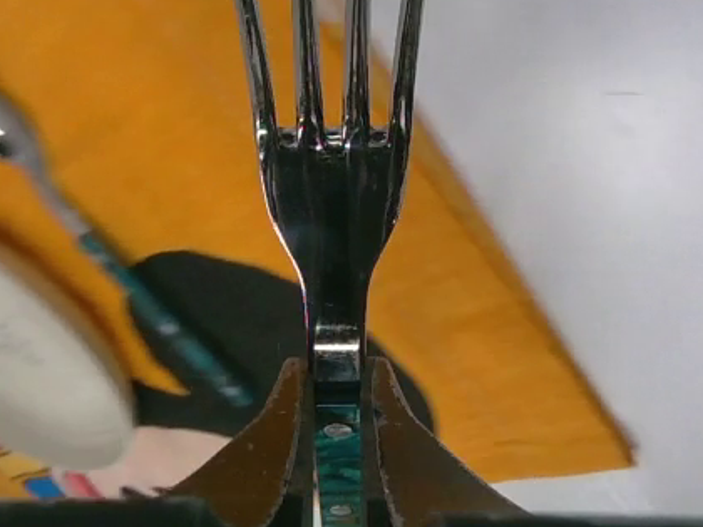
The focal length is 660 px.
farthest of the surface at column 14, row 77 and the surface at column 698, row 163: the surface at column 14, row 77
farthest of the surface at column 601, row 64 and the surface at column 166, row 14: the surface at column 166, row 14
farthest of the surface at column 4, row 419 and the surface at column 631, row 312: the surface at column 4, row 419
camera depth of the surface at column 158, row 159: 24.9 centimeters
